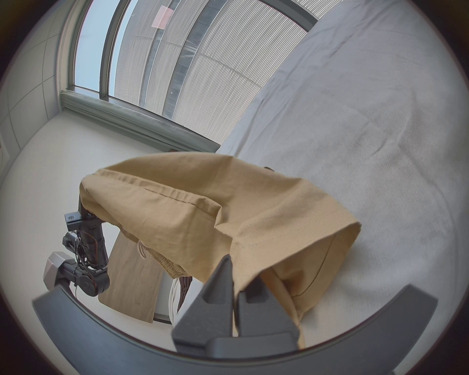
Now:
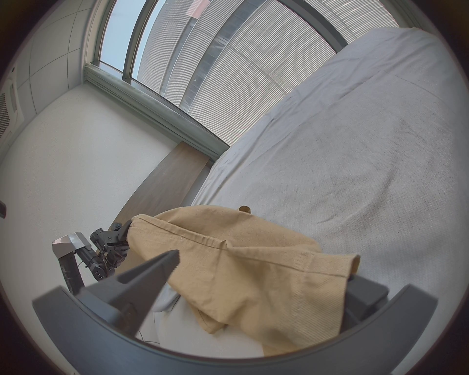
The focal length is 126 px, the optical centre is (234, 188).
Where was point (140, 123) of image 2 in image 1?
[124, 139]
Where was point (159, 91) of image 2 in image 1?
[138, 103]
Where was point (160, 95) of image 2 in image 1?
[140, 107]
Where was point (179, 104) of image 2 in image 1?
[161, 114]
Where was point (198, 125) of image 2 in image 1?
[184, 129]
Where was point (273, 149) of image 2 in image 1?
[275, 120]
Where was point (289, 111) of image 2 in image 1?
[278, 87]
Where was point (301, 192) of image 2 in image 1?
[332, 137]
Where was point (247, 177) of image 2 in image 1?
[253, 157]
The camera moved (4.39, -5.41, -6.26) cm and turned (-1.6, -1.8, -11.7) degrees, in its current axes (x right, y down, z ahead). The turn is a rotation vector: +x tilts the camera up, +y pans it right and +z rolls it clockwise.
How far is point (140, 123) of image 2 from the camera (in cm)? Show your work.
Match in image 1: (124, 139)
Lens distortion: too large to triangulate
Depth ≈ 119.3 cm
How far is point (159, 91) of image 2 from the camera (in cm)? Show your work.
Match in image 1: (138, 103)
Lens distortion: too large to triangulate
Depth ≈ 110.8 cm
